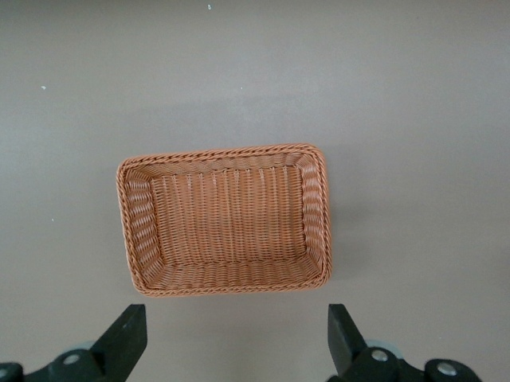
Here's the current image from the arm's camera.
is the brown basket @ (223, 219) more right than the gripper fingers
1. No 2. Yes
1. No
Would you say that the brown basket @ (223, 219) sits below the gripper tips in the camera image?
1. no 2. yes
1. no
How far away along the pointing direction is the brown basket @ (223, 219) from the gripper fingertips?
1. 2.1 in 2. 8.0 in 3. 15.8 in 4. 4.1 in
3. 15.8 in
